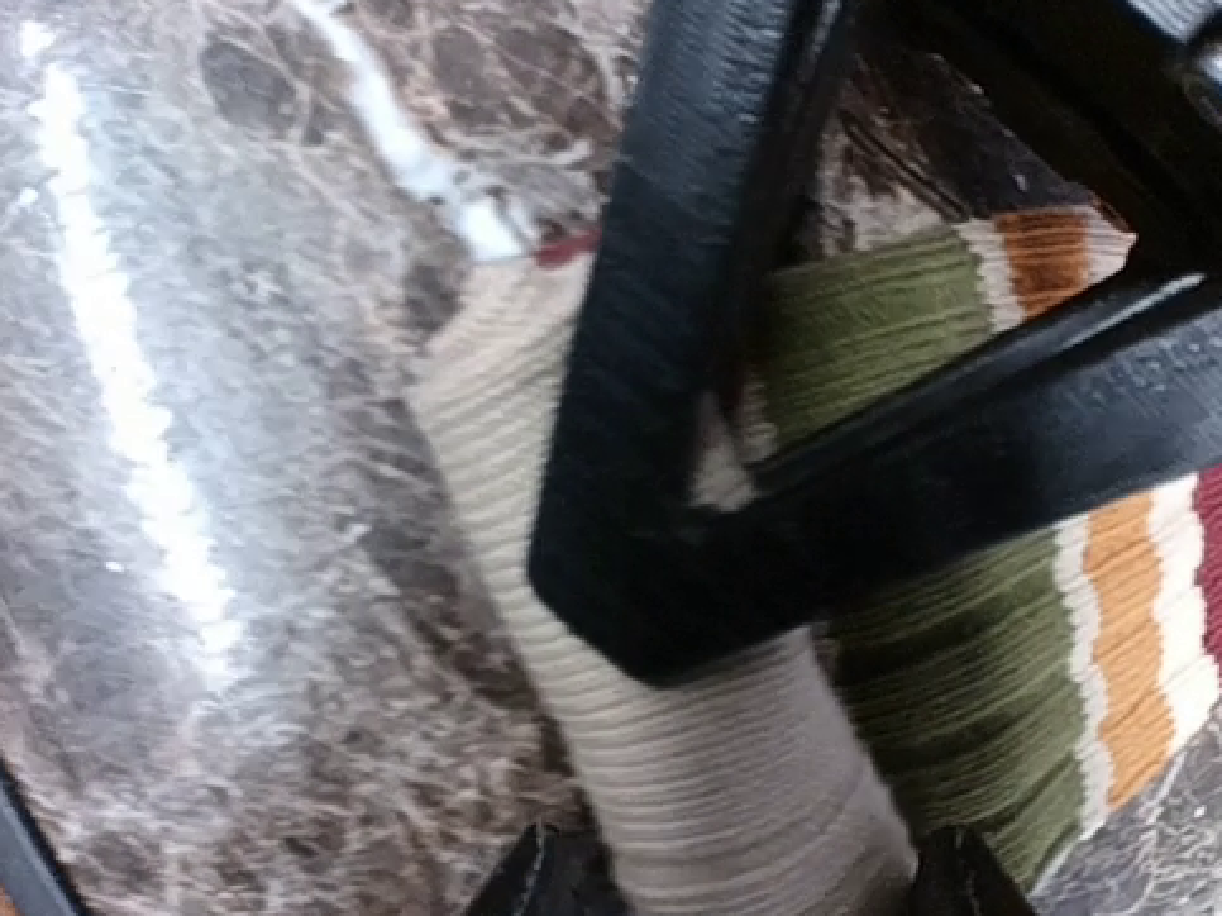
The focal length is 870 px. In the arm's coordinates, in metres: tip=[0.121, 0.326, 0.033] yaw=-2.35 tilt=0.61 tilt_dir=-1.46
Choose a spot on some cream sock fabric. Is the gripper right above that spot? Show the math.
Cream sock fabric: pixel (745, 810)
Going straight down, the gripper lands at: (751, 850)
Gap right in the picture ≈ -0.001 m
Gap up in the picture ≈ 0.005 m
Picture right, in the arm's axes = (cos(yaw), sin(yaw)) = (cos(-2.35), sin(-2.35)) = (-0.703, -0.711)
Picture up, in the arm's axes = (-sin(yaw), cos(yaw)) = (0.711, -0.703)
Move = gap right * picture right + gap up * picture up = -0.001 * (-0.703, -0.711) + 0.005 * (0.711, -0.703) = (0.004, -0.003) m
Target = tip + move = (0.121, 0.326) + (0.004, -0.003) = (0.125, 0.323) m
Length of the move = sqrt(0.004^2 + (-0.003)^2) = 0.005 m
Lined up (within 0.02 m)? 0.005 < 0.02, so yes
